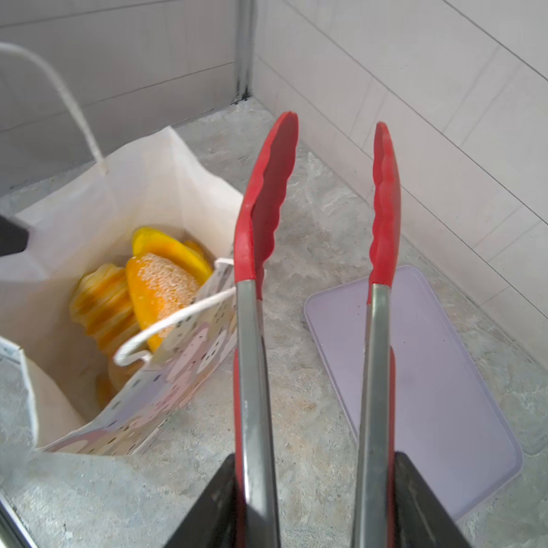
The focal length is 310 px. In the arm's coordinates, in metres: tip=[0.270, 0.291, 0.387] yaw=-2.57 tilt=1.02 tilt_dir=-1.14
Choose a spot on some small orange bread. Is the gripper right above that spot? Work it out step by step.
Small orange bread: pixel (161, 286)
Spot straight below the gripper: (244, 486)
Error right in the picture ≈ -0.107 m
Error up in the picture ≈ 0.154 m
Picture right, in the arm's axes = (cos(yaw), sin(yaw)) = (cos(-2.57), sin(-2.57)) = (-0.841, -0.541)
Picture up, in the arm's axes = (-sin(yaw), cos(yaw)) = (0.541, -0.841)
Move = error right × picture right + error up × picture up = -0.107 × (-0.841, -0.541) + 0.154 × (0.541, -0.841) = (0.173, -0.072) m
Goal = tip + move = (0.270, 0.291) + (0.173, -0.072) = (0.443, 0.219) m
Length of the move = √(0.173² + (-0.072)²) = 0.187 m
Lined up (within 0.02 m)? 0.187 ≥ 0.02, so no
